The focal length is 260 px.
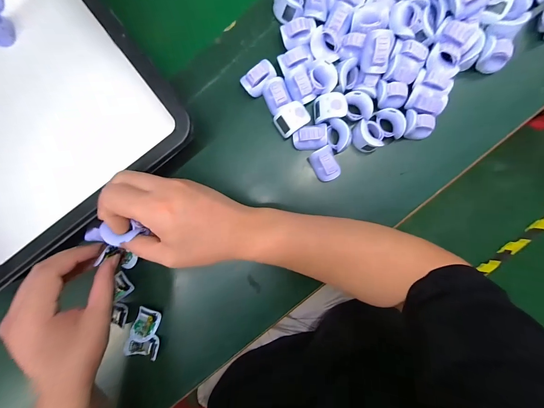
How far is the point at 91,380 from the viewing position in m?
0.26

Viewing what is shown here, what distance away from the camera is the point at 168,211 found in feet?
0.71

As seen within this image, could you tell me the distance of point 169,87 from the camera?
278 mm

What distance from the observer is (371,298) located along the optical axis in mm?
283

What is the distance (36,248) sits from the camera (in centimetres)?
27.1

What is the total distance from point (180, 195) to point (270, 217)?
0.09 metres

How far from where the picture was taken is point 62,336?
0.23 m

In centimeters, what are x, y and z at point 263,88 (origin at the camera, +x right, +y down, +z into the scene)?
(-1.1, -14.4, 32.3)

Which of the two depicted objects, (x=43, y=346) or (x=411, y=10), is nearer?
(x=43, y=346)

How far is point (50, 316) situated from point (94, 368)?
7.5cm

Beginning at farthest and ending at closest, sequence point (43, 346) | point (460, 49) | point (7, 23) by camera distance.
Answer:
point (7, 23) → point (460, 49) → point (43, 346)

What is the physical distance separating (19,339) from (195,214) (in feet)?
0.59

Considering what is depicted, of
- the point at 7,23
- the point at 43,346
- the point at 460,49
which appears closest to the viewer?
the point at 43,346

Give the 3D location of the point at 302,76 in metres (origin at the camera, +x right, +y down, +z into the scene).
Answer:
(0.036, -0.150, 0.304)

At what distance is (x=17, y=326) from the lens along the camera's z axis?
0.22 m

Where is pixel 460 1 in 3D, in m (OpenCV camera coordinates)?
(0.201, -0.216, 0.275)

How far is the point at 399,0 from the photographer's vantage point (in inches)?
11.65

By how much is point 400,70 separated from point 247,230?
0.809 feet

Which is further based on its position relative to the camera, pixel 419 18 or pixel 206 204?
pixel 419 18

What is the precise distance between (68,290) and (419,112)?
1.486ft

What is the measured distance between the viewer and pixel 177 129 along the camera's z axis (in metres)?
0.27

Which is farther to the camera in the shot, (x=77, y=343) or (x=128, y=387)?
(x=128, y=387)

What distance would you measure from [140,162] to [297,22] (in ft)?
0.78
